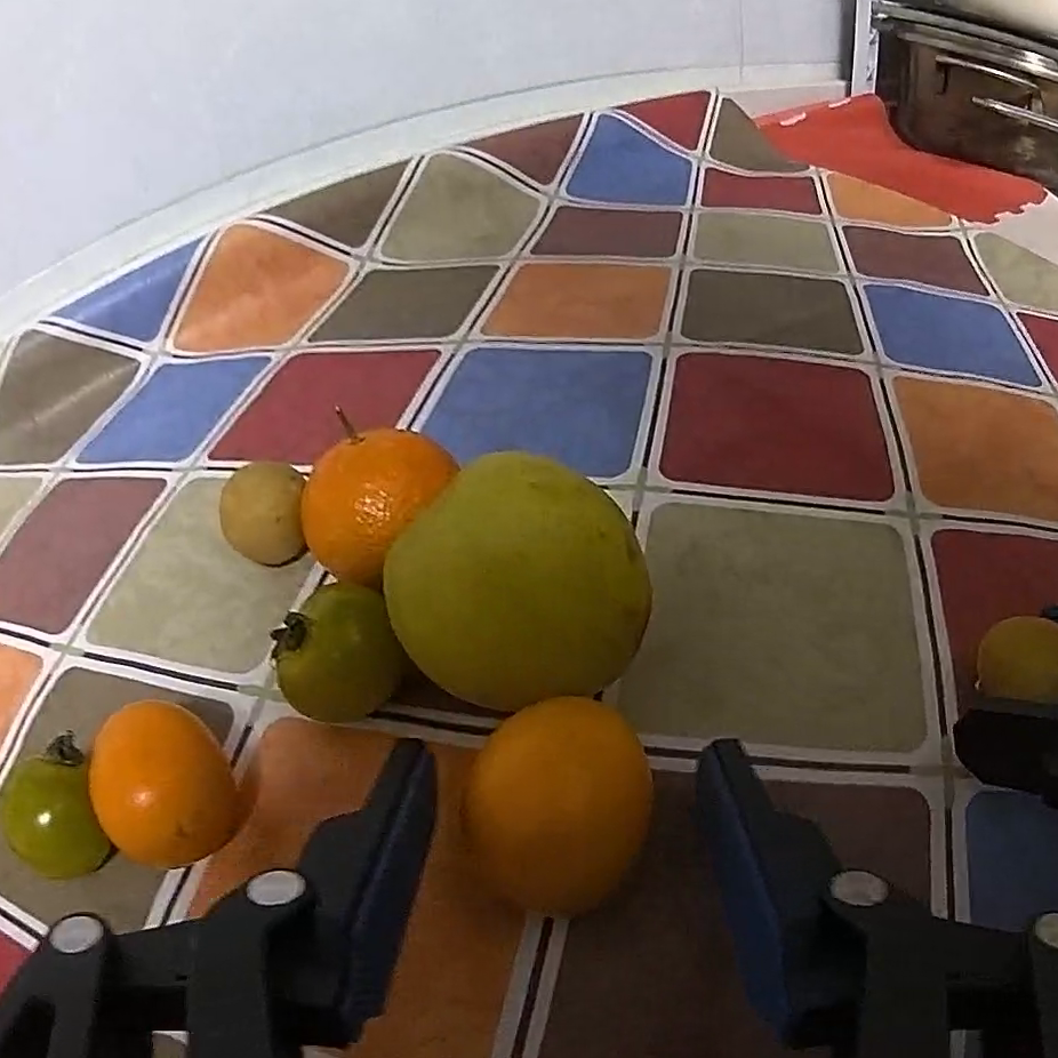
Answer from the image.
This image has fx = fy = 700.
Compared with the pale small fruit at 261,511, which side edge of the frame is the orange at 558,802 closer to, right or left?

right

If the hand sits mid-frame, which side of it, right or left, has less room to spare because of the pale small fruit at 261,511?

left

Turn the image a quarter turn counterclockwise. Which of the orange at 558,802 or the pale small fruit at 261,511 would then be further left?

the pale small fruit

